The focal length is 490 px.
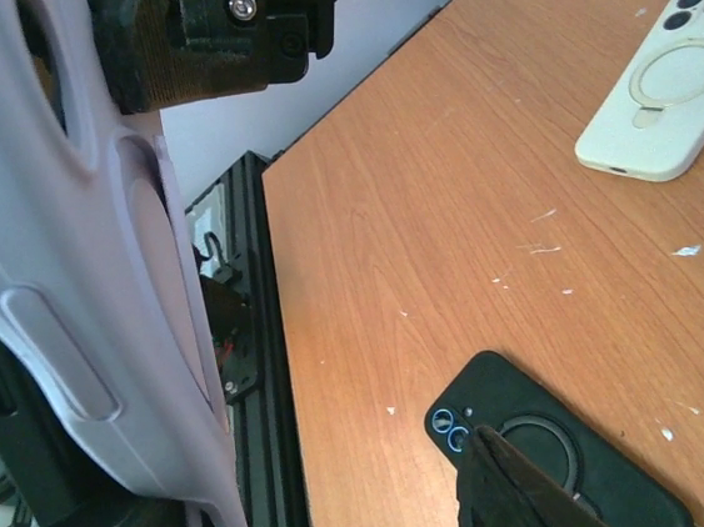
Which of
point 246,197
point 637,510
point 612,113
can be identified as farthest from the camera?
point 246,197

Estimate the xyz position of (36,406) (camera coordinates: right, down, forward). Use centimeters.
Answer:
(-4.0, 1.8, 6.0)

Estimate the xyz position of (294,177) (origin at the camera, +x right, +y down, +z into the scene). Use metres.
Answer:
(-0.075, -0.111, 0.635)

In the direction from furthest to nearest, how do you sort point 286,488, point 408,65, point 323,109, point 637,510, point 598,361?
point 323,109 → point 408,65 → point 286,488 → point 598,361 → point 637,510

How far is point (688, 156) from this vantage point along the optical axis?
1.025ft

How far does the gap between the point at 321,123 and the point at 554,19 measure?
30.1 cm

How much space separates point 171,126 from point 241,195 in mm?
144

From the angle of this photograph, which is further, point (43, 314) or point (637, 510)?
point (637, 510)

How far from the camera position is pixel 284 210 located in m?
0.614

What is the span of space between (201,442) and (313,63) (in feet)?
2.239

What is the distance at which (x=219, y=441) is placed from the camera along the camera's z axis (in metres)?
0.079

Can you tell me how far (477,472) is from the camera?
78 millimetres

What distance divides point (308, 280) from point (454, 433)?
0.807ft

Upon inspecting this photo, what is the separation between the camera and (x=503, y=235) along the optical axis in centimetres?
38.7

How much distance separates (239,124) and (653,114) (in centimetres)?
54.7

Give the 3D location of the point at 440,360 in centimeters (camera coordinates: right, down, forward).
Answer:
(6.7, 7.3, 37.1)

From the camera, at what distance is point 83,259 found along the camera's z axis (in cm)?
4.8

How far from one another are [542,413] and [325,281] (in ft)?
0.853

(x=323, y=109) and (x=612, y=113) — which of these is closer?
(x=612, y=113)

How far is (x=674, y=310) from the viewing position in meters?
0.286

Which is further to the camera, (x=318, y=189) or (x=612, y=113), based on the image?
(x=318, y=189)

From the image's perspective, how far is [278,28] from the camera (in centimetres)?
12.8

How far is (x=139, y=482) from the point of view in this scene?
0.065 m
